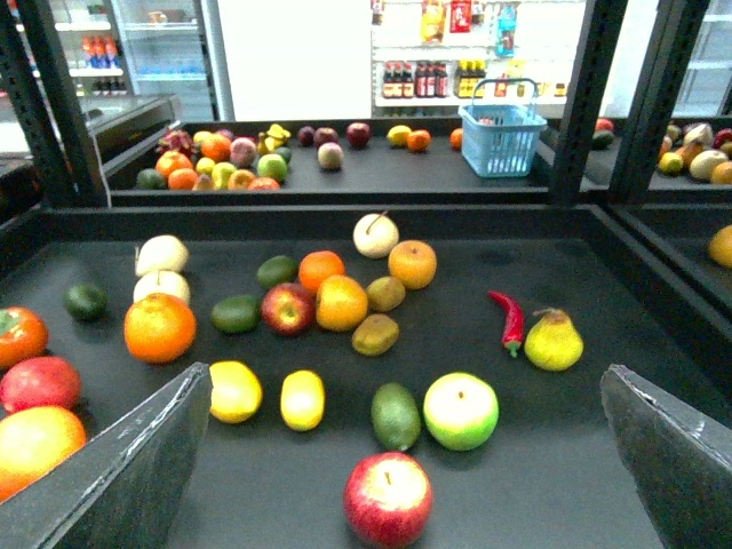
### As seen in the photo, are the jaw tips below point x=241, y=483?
no

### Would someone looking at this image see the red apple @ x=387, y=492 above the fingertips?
no

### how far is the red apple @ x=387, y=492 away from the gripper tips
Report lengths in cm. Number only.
37.3

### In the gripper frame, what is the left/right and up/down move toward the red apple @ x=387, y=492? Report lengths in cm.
1.1 to the right and 31.8 down

